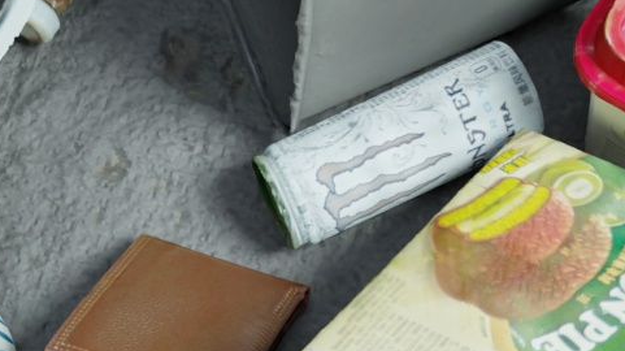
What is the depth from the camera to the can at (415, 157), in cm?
63.5
